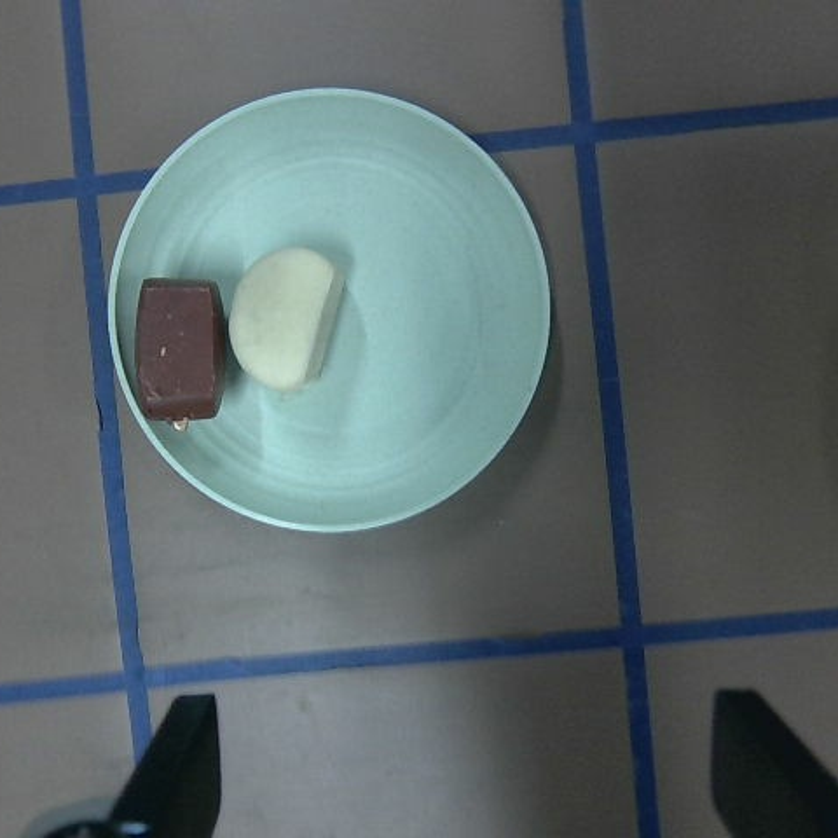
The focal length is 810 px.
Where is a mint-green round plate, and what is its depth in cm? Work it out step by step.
Pixel: (355, 175)
Edge pixels: (109, 309), (549, 309)
Apparent span = 549 - 109 = 440 px
Physical span: about 20.0 cm
Distance from the camera = focal length * physical span / apparent span = 810 * 20.0 / 440 = 36.8 cm
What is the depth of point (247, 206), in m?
0.39
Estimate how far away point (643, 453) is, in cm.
38.4
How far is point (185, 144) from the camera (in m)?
0.36
